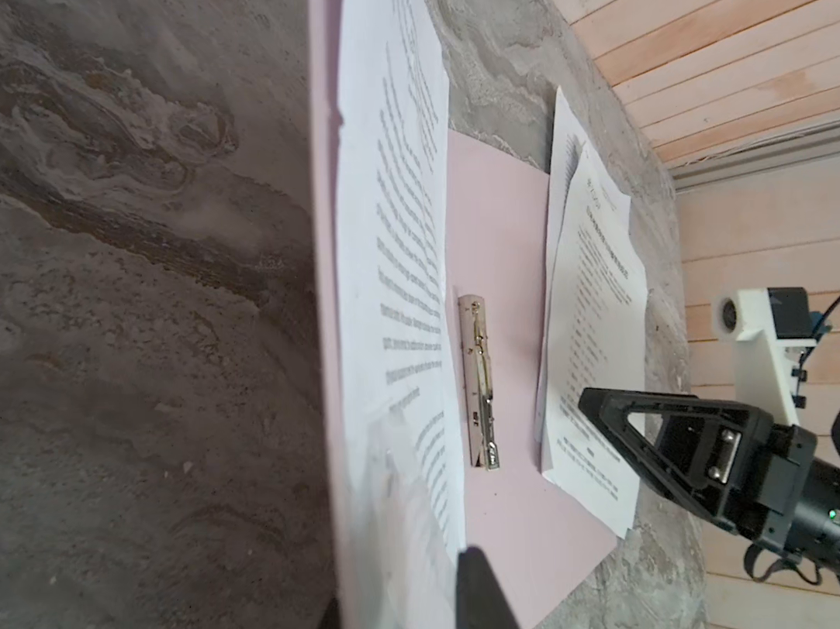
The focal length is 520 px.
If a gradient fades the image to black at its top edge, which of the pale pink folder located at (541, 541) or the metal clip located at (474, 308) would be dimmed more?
the metal clip

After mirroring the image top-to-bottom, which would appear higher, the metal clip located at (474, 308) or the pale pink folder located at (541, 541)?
the pale pink folder

